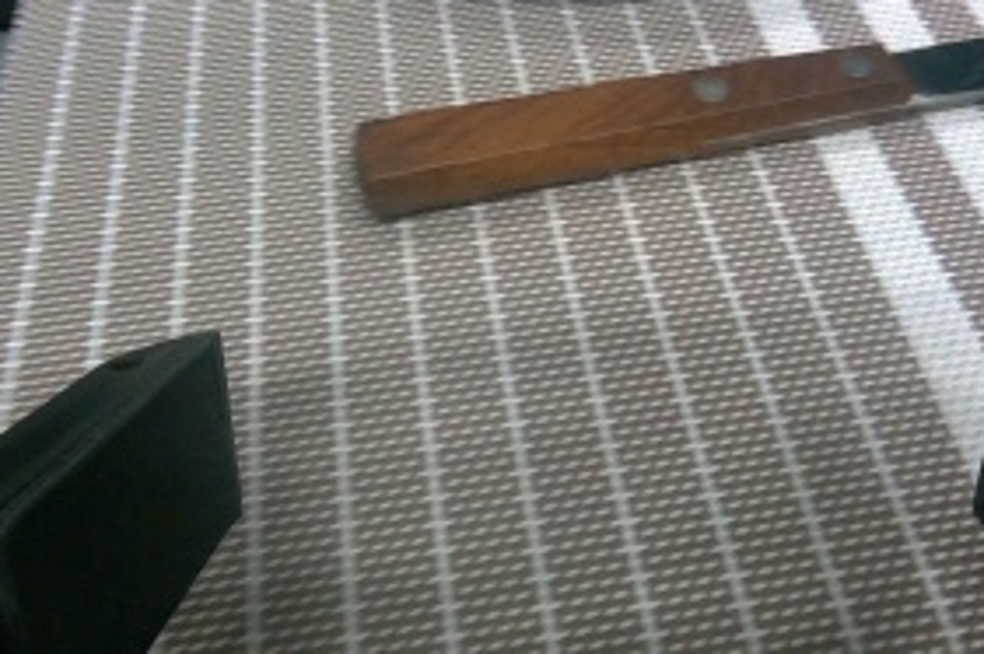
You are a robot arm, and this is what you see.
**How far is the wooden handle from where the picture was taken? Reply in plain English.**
The camera is 131mm from the wooden handle.

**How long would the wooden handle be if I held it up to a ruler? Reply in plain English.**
Somewhere around 102mm.

